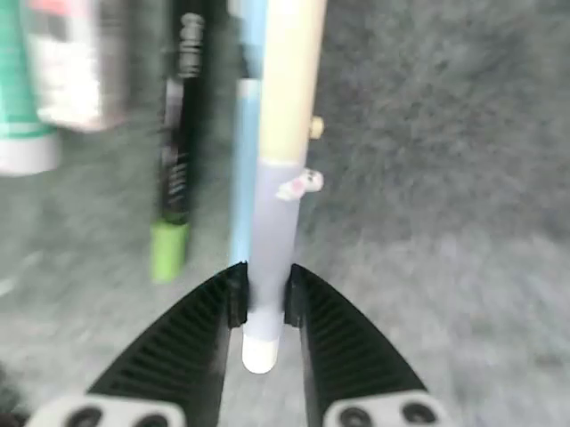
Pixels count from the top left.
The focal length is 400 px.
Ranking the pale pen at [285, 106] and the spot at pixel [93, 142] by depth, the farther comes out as the spot at pixel [93, 142].
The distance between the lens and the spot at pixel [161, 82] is 4.7 inches.
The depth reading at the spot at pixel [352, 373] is 3.5 inches.
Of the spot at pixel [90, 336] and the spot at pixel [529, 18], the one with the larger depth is the spot at pixel [90, 336].
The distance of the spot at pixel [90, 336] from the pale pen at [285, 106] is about 5.8 inches.
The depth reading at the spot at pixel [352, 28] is 4.1 inches.
